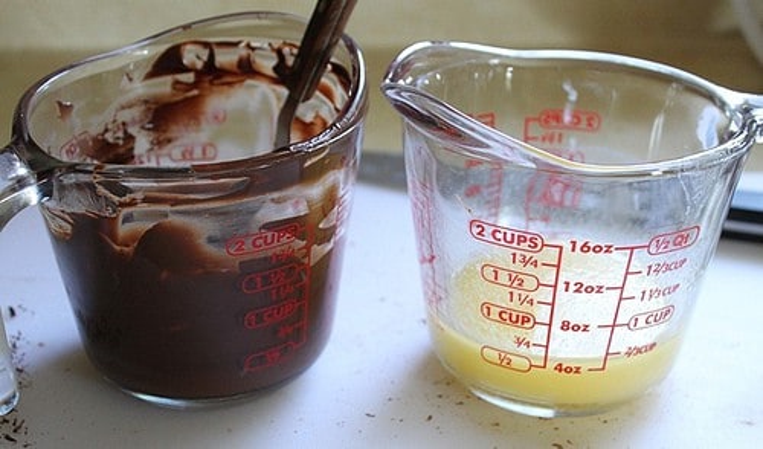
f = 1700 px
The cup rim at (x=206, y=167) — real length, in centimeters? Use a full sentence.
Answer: End to end, the cup rim at (x=206, y=167) spans about 11.8 centimeters.
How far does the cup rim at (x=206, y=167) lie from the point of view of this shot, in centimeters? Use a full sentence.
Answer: From where the picture was taken, the cup rim at (x=206, y=167) is about 54.2 centimeters away.
